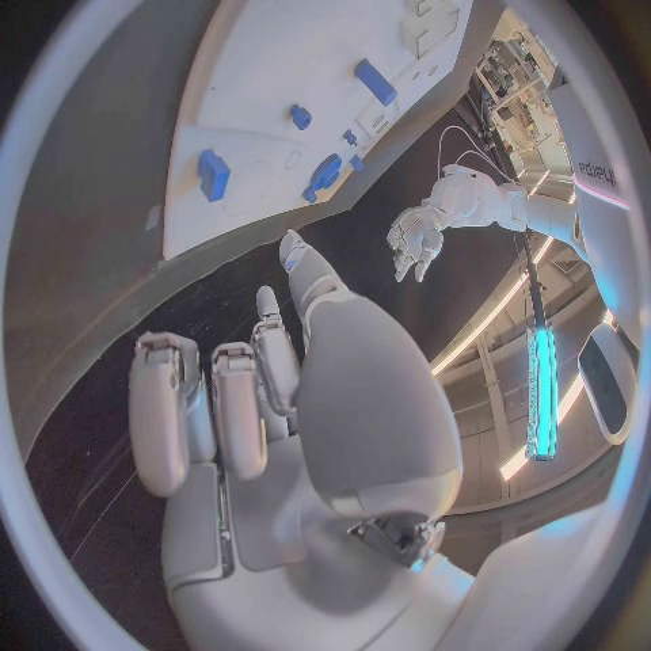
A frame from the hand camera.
**between point (315, 233) and point (393, 140) which is further from camera
(A) point (315, 233)
(B) point (393, 140)**
(A) point (315, 233)

**Depth reading at point (356, 195)?
(A) 64.7 centimetres
(B) 105.5 centimetres**
(A) 64.7 centimetres

**Checking: how far is point (467, 457) from my camera right now?
(A) 43.0 centimetres
(B) 178.8 centimetres
(C) 87.7 centimetres
(D) 21.1 centimetres**
(B) 178.8 centimetres

**How far off is point (334, 209) from whoever took this picture?
(A) 58.4 centimetres
(B) 26.8 centimetres
(C) 12.3 centimetres
(D) 127.1 centimetres**
(A) 58.4 centimetres

**Estimate depth: point (320, 118).
(A) 8.4 centimetres
(B) 2.9 centimetres
(C) 5.0 centimetres
(D) 14.2 centimetres**
(D) 14.2 centimetres

**What's the depth to point (408, 282)?
(A) 200.4 centimetres
(B) 111.6 centimetres
(C) 62.2 centimetres
(D) 34.6 centimetres**
(B) 111.6 centimetres

